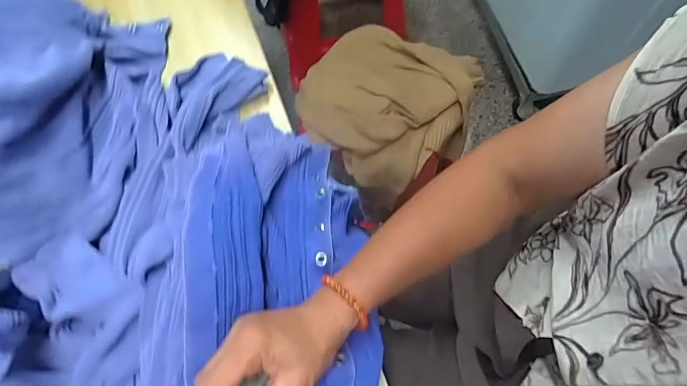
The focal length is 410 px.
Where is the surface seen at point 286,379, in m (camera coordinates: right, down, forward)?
(-0.043, 0.139, 0.308)

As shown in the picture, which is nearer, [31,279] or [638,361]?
[638,361]

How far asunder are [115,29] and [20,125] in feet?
0.808

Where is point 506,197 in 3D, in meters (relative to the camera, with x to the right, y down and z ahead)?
(0.144, 0.004, 0.361)

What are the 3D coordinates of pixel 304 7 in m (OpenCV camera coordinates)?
(-0.107, -0.514, 1.136)

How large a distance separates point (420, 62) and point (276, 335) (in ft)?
2.058

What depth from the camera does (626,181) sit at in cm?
28.3

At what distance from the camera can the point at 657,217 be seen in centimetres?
25.3

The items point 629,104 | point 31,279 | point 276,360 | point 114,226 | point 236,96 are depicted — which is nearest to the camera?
point 629,104

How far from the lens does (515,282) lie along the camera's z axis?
0.438 metres

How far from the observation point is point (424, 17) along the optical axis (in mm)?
1427

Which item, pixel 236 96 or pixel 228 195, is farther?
pixel 236 96

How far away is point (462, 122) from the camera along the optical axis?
77.7cm

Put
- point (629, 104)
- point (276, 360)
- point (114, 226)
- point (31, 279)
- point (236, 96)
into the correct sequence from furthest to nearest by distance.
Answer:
point (236, 96)
point (114, 226)
point (31, 279)
point (276, 360)
point (629, 104)

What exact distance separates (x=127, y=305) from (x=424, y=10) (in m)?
1.387

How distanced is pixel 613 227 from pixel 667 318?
0.071 metres

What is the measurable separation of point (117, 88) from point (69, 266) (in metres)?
0.212

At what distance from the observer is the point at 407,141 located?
72.7cm

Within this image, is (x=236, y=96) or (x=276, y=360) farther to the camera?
(x=236, y=96)

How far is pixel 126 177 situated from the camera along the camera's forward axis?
17.10 inches

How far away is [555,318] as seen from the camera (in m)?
0.343

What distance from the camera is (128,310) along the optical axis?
0.360m

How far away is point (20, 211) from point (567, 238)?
1.638 ft
